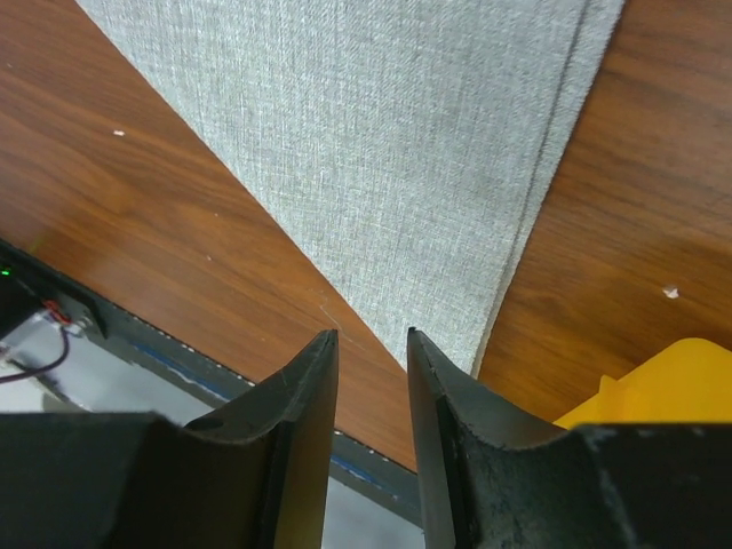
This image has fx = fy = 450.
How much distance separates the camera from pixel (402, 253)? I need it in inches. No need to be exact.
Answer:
The estimated depth of pixel (402, 253) from the camera is 8 in.
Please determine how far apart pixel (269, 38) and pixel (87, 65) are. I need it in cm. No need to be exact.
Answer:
The distance of pixel (269, 38) from pixel (87, 65) is about 12 cm.
